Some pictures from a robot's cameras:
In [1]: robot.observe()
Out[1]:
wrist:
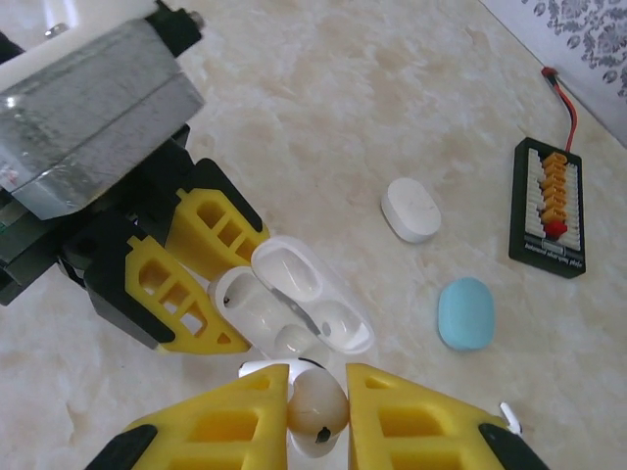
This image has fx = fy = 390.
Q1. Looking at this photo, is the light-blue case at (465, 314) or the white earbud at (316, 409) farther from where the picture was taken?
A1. The light-blue case.

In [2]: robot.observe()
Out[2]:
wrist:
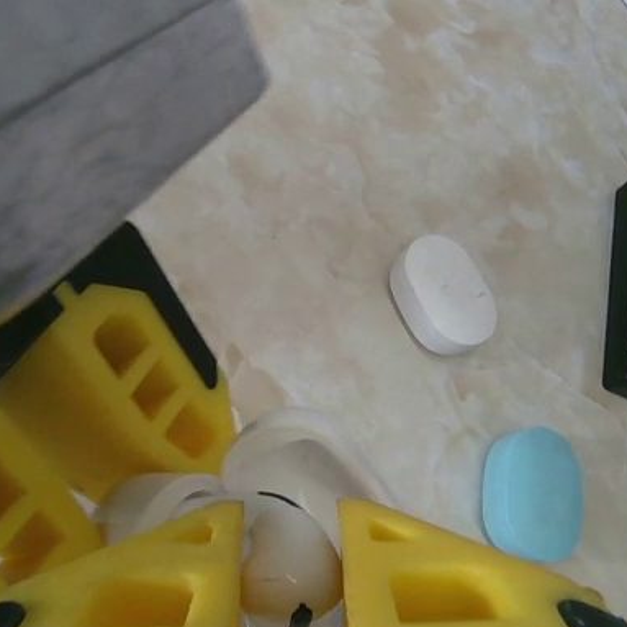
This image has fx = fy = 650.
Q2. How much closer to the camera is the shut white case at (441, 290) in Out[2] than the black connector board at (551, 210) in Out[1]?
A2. 6 cm.

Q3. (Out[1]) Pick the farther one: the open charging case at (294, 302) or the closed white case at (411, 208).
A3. The closed white case.

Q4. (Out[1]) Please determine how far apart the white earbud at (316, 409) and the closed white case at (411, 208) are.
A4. About 27 cm.

